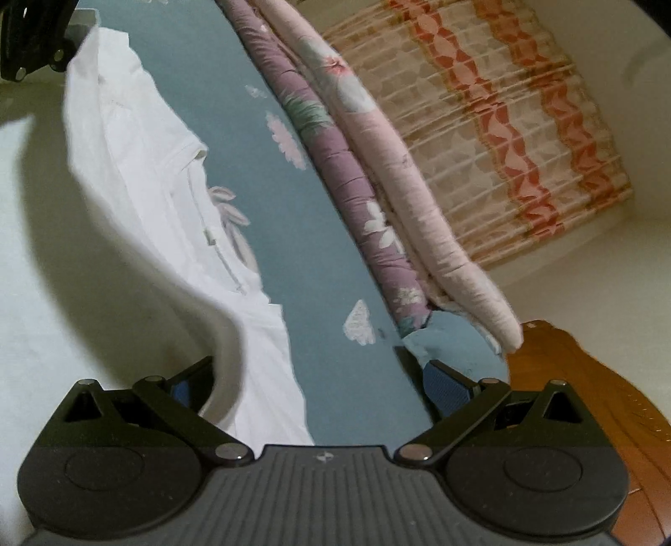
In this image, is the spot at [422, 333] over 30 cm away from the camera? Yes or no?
Yes
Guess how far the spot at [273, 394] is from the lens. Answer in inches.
8.9
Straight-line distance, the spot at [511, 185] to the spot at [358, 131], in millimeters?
1834
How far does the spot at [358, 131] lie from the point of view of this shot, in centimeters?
69.1
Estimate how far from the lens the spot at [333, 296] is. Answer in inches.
17.4
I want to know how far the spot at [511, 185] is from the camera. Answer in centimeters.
191.9
